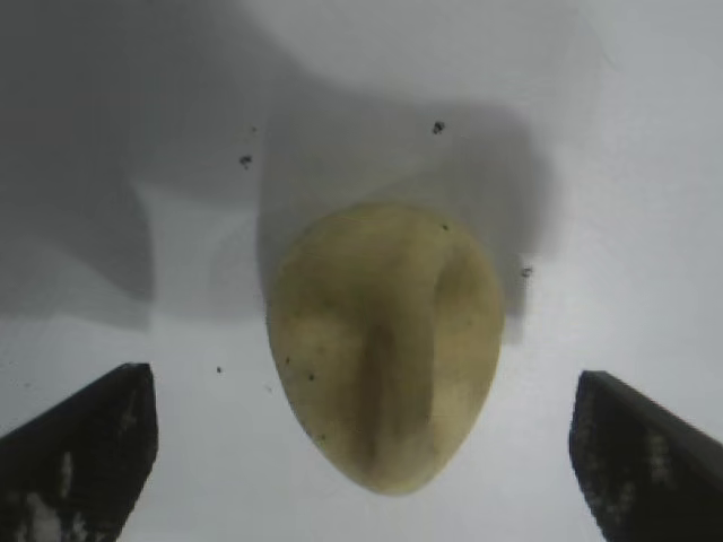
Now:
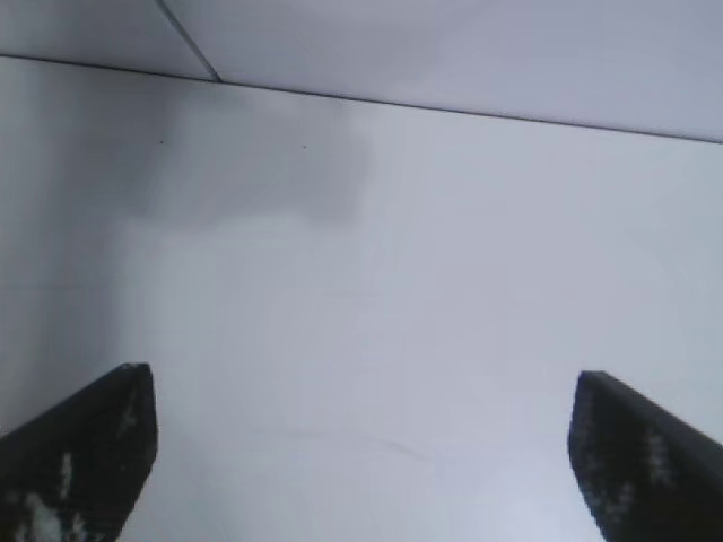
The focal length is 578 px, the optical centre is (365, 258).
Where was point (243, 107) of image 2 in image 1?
out of view
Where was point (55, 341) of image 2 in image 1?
out of view
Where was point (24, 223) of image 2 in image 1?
out of view
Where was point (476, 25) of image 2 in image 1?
out of view
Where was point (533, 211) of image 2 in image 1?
out of view
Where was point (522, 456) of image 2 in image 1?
out of view
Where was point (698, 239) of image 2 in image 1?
out of view
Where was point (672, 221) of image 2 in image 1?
out of view
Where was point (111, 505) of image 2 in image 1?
on the gripper
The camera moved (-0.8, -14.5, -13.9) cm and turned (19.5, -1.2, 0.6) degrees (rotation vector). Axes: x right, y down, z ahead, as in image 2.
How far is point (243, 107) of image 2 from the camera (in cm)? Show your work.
In image 1: out of view, so can't triangulate
Depth: about 30.6 cm
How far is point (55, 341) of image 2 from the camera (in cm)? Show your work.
In image 1: out of view, so can't triangulate
Depth: about 29.7 cm
